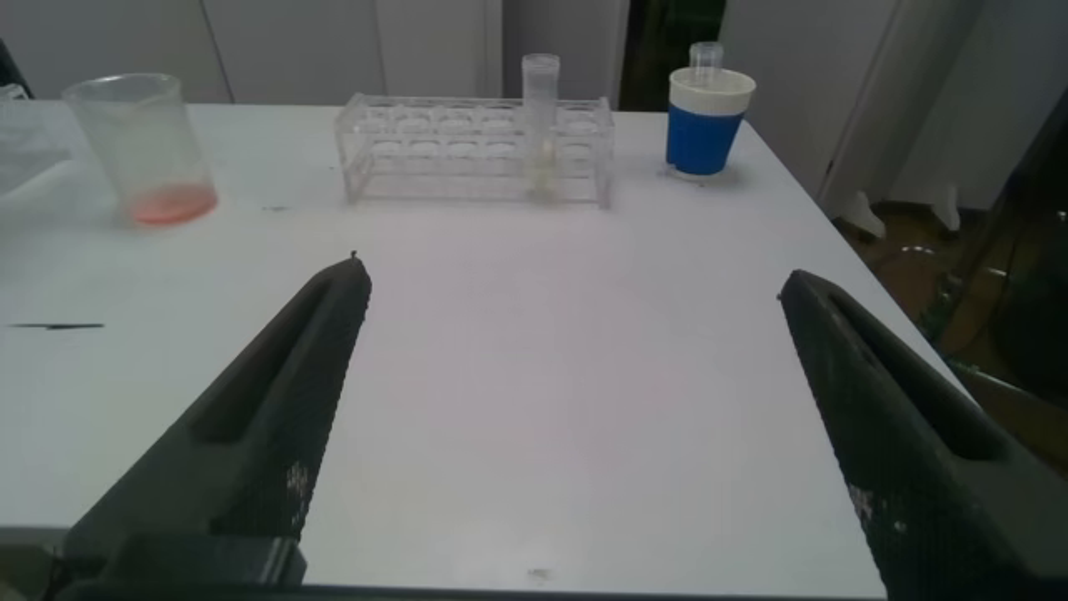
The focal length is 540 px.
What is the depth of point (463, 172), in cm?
50.0
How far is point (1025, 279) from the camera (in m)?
1.31
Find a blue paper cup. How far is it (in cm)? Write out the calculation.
Position in the image: (706, 109)
Edge pixels: (708, 176), (712, 86)
Size in the image = sqrt((712 - 708)**2 + (176 - 86)**2) = 90 px
Physical size ~ 8.8 cm
Distance from the camera = focal length * physical size / size in the image = 540 * 8.8 / 90 = 52.8 cm
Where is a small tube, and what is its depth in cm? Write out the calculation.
Position in the image: (539, 64)
Edge pixels: (541, 54), (541, 192)
Size in the image = 192 - 54 = 138 px
Physical size ~ 11.6 cm
Distance from the camera = focal length * physical size / size in the image = 540 * 11.6 / 138 = 45.4 cm
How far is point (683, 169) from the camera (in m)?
0.54
